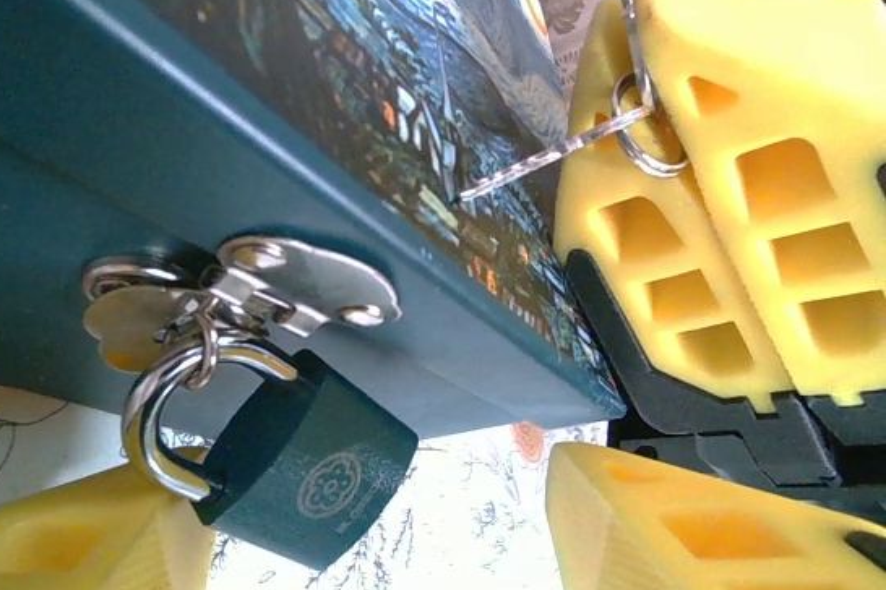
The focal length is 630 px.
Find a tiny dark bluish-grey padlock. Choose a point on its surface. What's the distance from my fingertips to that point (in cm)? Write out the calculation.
Where the fingertips would meet: pixel (384, 472), depth ≈ 9.4 cm
Tiny dark bluish-grey padlock: pixel (310, 459), depth ≈ 7.2 cm
Ahead = object depth − fingertip depth = 7.2 − 9.4 = -2.2 cm
Right of the fingertips ≈ -0.9 cm
Down from the fingertips ≈ -0.9 cm
Straight-line distance = √(ahead² + right² + down²) = √((-2.2)² + (-0.9)² + (-0.9)²) = 2.5 cm
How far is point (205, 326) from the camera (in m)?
0.065
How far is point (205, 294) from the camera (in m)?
0.062
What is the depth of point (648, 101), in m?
0.083
